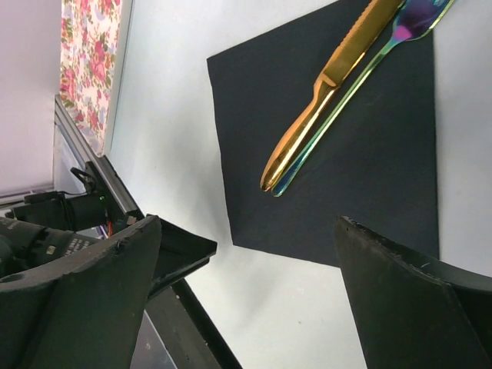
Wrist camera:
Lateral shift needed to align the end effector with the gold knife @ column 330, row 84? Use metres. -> right by 0.061
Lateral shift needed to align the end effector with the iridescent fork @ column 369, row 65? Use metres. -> right by 0.082
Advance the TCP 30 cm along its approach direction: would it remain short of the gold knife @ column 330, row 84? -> no
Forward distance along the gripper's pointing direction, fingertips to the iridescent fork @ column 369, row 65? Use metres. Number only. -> 0.108
